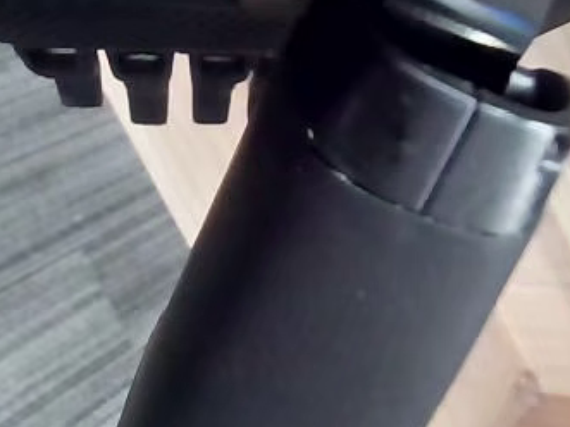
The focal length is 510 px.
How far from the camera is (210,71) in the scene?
123 millimetres

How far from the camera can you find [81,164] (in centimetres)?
58.1

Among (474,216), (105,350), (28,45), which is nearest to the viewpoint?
(474,216)

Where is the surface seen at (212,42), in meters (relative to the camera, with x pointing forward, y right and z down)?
(0.072, -0.011, -0.024)

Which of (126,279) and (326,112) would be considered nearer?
(326,112)

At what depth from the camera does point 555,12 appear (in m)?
0.08

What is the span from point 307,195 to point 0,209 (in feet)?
1.88

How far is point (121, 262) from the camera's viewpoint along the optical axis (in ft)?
1.93

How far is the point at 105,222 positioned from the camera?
23.05 inches

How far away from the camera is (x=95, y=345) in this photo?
557mm

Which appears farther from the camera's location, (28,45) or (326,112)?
(28,45)

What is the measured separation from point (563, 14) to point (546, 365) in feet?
2.58

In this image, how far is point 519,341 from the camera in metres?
0.77

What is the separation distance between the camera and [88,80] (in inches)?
5.44

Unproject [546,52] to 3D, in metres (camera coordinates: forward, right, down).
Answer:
(0.266, 0.125, -0.079)

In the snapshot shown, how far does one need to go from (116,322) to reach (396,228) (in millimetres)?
582

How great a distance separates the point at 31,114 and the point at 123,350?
0.29 m

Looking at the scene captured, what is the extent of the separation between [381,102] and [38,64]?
10.2 centimetres

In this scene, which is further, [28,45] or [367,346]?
[28,45]

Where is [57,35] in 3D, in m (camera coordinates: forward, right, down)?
(0.069, -0.032, -0.025)

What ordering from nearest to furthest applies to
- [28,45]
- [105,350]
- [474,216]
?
[474,216] < [28,45] < [105,350]

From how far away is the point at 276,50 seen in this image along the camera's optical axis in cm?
7.4

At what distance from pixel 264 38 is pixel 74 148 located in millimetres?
568
